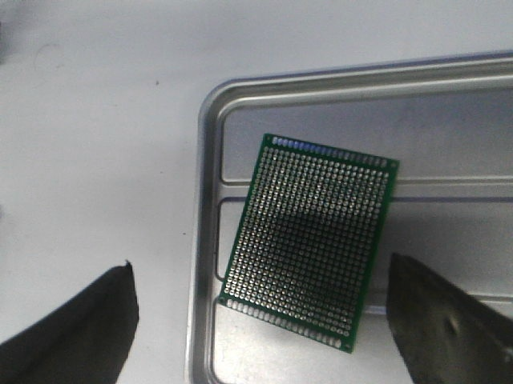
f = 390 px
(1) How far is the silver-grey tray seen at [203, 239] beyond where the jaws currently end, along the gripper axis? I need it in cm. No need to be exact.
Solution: 6 cm in the pointing direction.
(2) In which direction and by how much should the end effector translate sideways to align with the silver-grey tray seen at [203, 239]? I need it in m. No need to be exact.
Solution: 0.03 m left to line up with the silver-grey tray seen at [203, 239].
